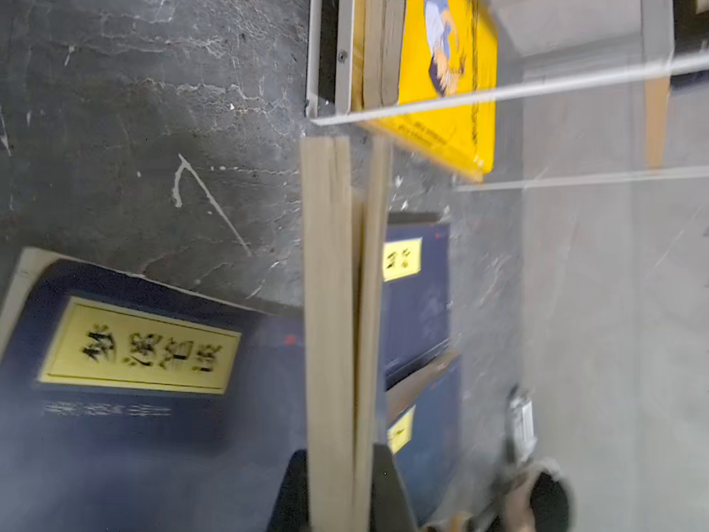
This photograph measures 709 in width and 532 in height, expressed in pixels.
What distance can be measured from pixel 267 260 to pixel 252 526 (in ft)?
0.45

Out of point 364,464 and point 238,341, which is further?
point 238,341

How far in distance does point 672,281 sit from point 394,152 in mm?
627

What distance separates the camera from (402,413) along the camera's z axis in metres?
0.37

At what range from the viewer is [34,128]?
16.9cm

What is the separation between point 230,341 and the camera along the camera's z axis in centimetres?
23.8

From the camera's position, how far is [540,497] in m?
0.67

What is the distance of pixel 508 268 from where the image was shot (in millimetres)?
773

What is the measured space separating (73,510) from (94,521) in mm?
11

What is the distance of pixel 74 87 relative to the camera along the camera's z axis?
0.18 metres

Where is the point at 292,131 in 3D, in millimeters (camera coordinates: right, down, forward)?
(-42, -85, 297)

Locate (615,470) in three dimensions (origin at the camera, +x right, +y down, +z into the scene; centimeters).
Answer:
(44.4, 32.1, 82.0)

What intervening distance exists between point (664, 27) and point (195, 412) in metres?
0.28

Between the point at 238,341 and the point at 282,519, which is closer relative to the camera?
the point at 282,519

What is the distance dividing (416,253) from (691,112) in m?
0.67

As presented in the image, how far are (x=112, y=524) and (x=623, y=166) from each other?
0.90 metres

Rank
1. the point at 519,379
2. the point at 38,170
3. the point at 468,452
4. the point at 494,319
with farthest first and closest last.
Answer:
the point at 519,379 → the point at 494,319 → the point at 468,452 → the point at 38,170

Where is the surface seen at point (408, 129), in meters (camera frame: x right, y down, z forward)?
(0.040, -0.096, 0.330)

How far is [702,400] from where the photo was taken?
75.9cm

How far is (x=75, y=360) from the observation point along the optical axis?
17.4 cm

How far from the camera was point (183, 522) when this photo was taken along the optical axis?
221mm

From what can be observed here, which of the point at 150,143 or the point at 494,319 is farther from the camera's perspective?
the point at 494,319

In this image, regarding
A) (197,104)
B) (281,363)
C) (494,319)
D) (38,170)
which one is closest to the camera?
(38,170)
